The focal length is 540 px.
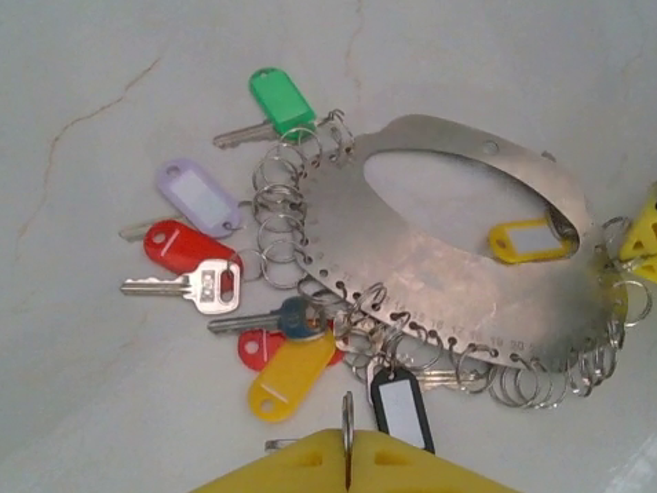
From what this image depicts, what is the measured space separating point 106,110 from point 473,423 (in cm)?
23.4

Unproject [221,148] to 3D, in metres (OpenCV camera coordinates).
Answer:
(-0.054, -0.050, 0.277)

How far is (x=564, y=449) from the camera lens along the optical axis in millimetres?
237

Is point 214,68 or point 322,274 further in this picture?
point 214,68

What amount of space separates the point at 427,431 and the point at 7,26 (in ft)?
0.972

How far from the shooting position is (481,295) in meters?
0.257

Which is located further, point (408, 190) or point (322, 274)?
point (408, 190)

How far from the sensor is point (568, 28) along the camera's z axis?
0.331 metres

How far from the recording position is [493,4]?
332 mm

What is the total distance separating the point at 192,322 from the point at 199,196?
0.062 meters

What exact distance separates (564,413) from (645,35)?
24.7 cm

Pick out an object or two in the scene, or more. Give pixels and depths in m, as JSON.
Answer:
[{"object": "keys", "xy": [215, 287], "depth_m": 0.248}]

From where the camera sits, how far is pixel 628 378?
253mm

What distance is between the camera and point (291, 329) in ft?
0.785

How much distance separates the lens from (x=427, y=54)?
31.2cm

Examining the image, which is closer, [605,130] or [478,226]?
[478,226]

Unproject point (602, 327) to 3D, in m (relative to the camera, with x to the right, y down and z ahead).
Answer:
(0.133, 0.039, 0.257)

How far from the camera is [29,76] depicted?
282 millimetres
